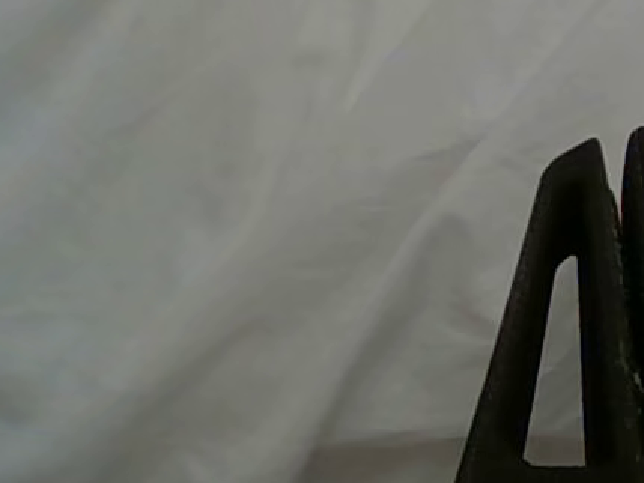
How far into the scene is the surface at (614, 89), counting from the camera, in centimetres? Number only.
27.9
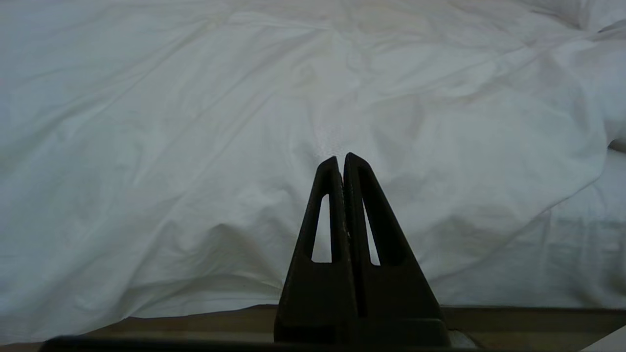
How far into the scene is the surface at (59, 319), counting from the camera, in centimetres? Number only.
34.6
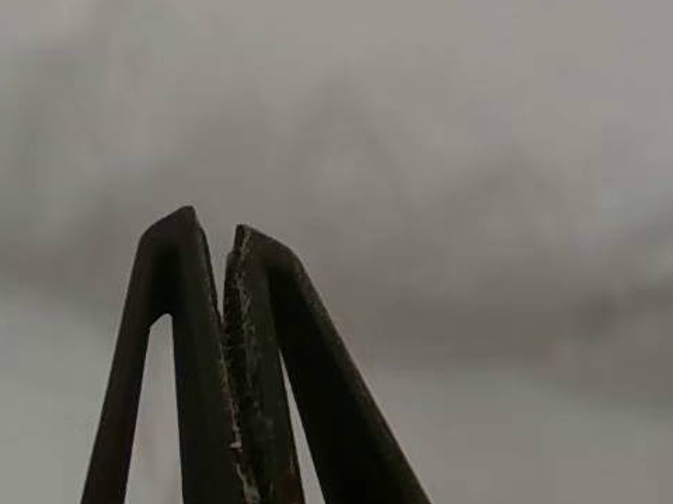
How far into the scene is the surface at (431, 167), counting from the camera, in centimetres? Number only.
23.0
